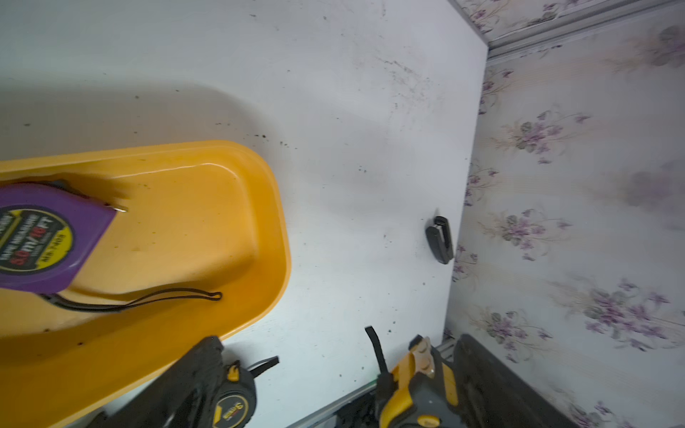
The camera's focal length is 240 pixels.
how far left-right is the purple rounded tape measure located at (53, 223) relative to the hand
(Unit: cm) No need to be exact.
Just about 20 centimetres to the left.
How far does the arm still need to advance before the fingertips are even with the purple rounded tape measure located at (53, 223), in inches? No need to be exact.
Approx. 3 inches.
